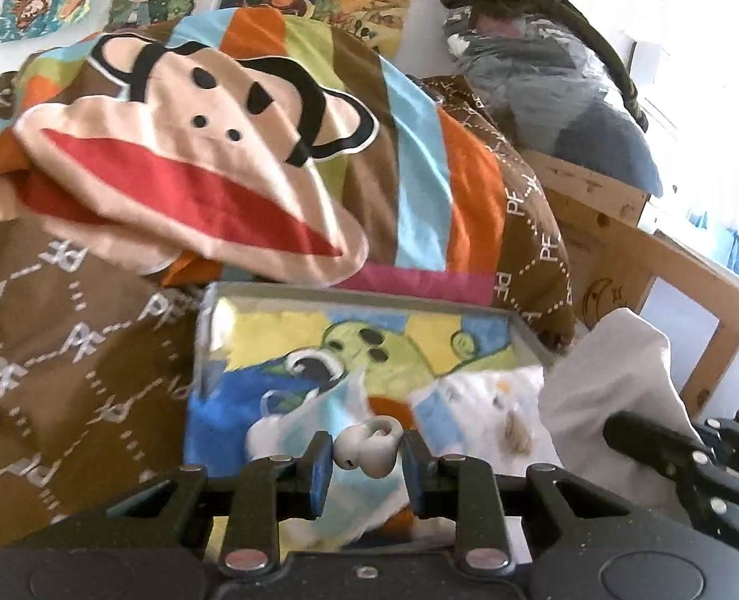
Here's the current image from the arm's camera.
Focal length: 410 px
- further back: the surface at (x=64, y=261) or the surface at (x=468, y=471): the surface at (x=64, y=261)
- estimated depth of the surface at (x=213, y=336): 12.4 inches
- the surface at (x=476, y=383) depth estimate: 11.2 inches
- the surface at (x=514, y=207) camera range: 18.2 inches
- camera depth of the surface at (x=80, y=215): 10.7 inches
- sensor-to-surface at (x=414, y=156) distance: 17.6 inches
